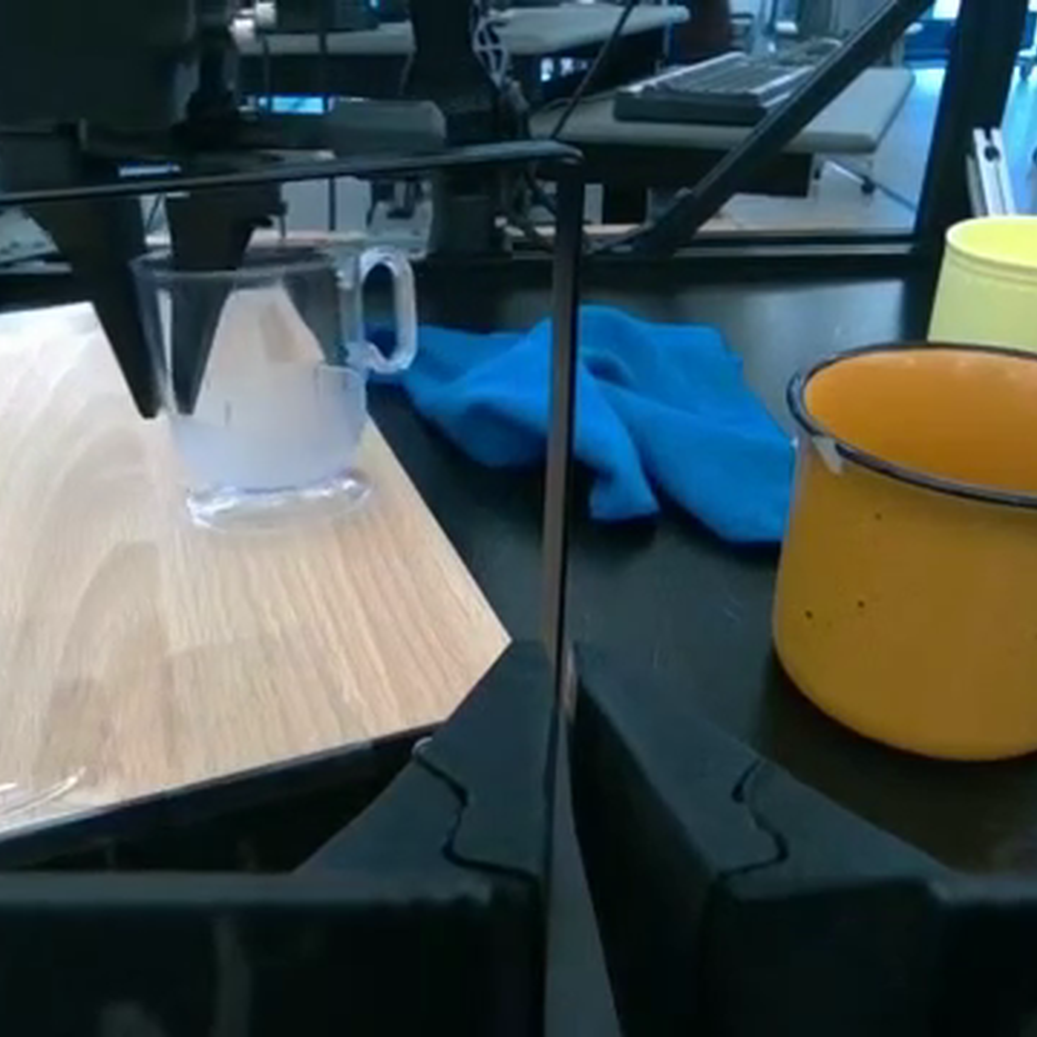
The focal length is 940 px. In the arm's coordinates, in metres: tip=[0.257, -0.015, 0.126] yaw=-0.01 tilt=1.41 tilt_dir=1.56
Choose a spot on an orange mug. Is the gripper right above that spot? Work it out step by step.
Orange mug: at (980, 445)
Where the gripper would land: below the picture
Error right in the picture ≈ 0.159 m
Error up in the picture ≈ 0.201 m
Picture right, in the arm's axes = (cos(yaw), sin(yaw)) = (cos(-0.01), sin(-0.01)) = (1.000, -0.010)
Picture up, in the arm's axes = (-sin(yaw), cos(yaw)) = (0.010, 1.000)
Move = error right · picture right + error up · picture up = 0.159 · (1.000, -0.010) + 0.201 · (0.010, 1.000) = (0.161, 0.199) m
Target = tip + move = (0.257, -0.015) + (0.161, 0.199) = (0.418, 0.184) m
Distance to move = √(0.161² + 0.199²) = 0.256 m
Lined up (within 0.02 m)? 0.256 ≥ 0.02, so no
